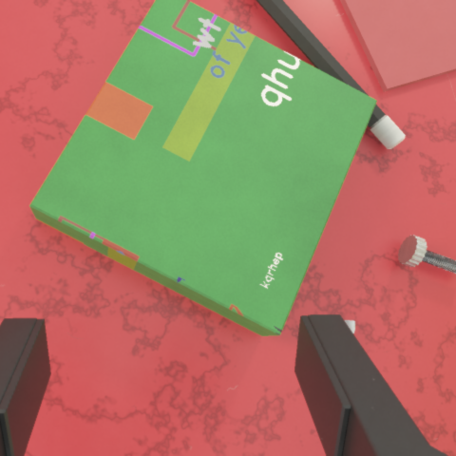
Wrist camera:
[INFO] forward TCP travel left to the pencil near x=329, y=66 (centimetres): 14.1
[INFO] forward TCP travel left to the bolt near x=418, y=253 (centimetres): 8.6
[INFO] forward TCP travel left to the box near x=208, y=164 (centimetres): 8.7
[INFO] forward TCP travel left to the spot at x=389, y=262 (centimetres): 9.5
[INFO] forward TCP travel left to the spot at x=92, y=351 (centimetres): 5.7
[INFO] forward TCP travel left to the spot at x=301, y=176 (centimetres): 8.9
[INFO] gripper centering move for the pencil near x=329, y=66 (centimetres; positive means right and down): 7.9, -6.3
